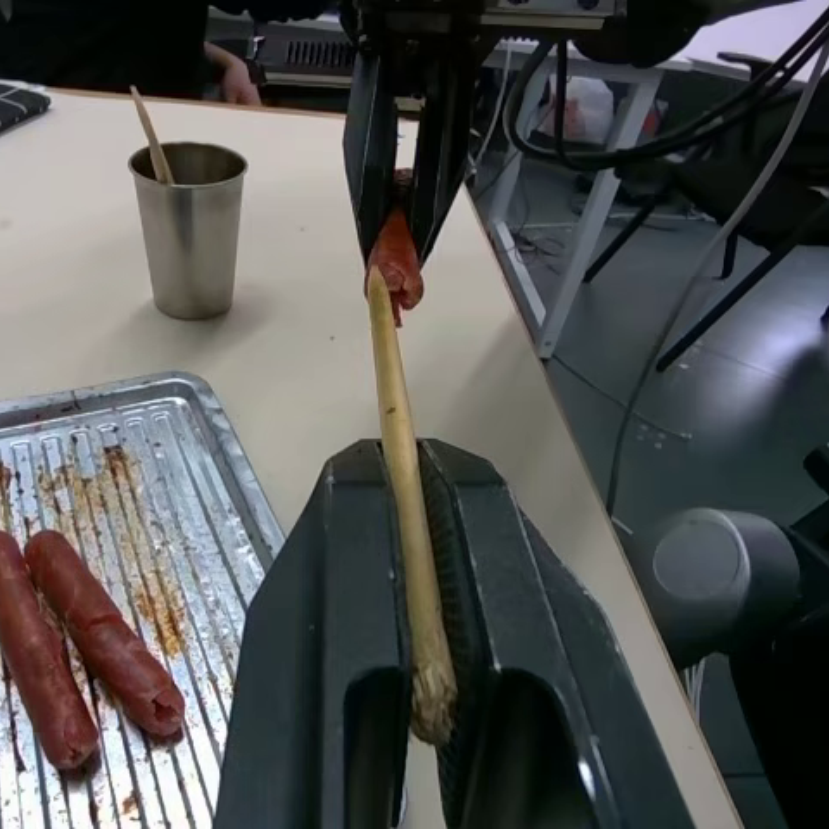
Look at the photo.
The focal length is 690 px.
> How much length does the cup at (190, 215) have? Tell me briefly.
99 mm.
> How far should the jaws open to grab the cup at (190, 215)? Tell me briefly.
Approximately 51 mm.
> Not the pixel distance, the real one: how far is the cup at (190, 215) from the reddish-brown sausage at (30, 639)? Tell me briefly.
Best guess: 228 mm.
